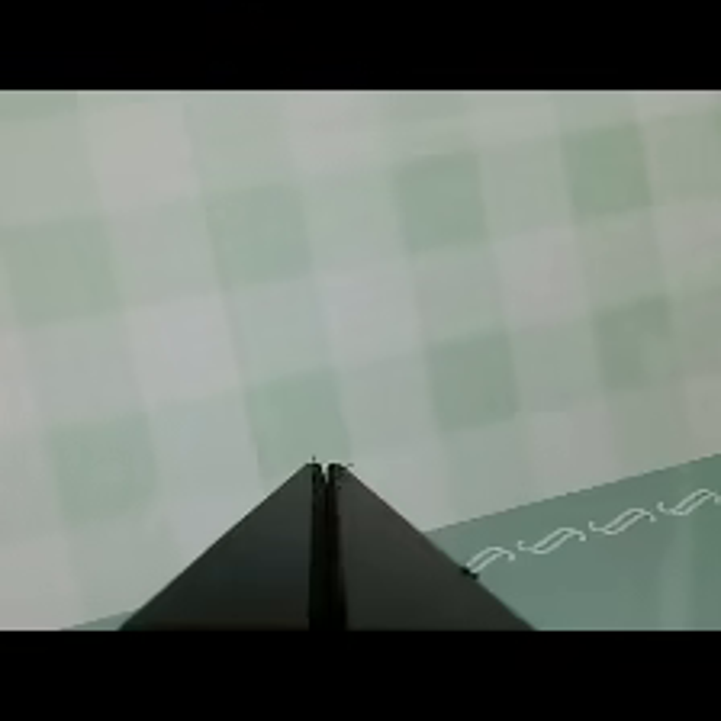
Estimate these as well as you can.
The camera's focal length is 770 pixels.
1. How far into the scene is point (461, 481), counting from the camera, in cm?
33.0
2. What distance is there between point (342, 420) and point (484, 568), in cm?
9.0
3. Looking at this photo, what's the depth of point (658, 387), in cm?
35.0
4. How much distance lies between point (461, 481) and point (658, 387), point to point, in cm?
10.2
5. Range to point (342, 420), in cm?
31.8
6. What's the z-distance of point (619, 539) from the camera, in cm?
34.7
